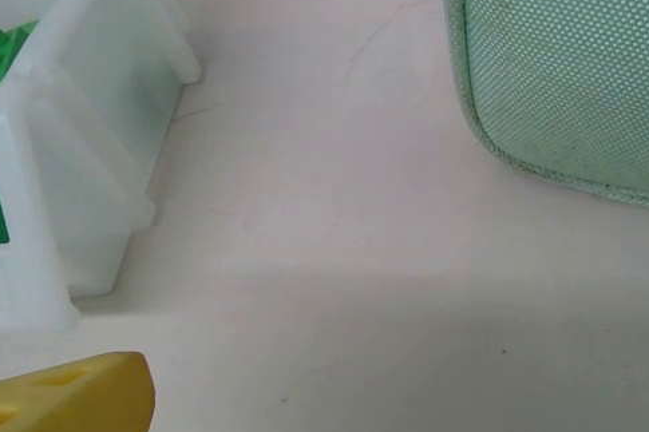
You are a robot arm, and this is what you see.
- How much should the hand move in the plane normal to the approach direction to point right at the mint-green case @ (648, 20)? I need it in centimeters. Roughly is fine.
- right: 6cm; up: 5cm
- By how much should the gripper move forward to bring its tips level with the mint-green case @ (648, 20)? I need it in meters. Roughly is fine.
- 0.07m
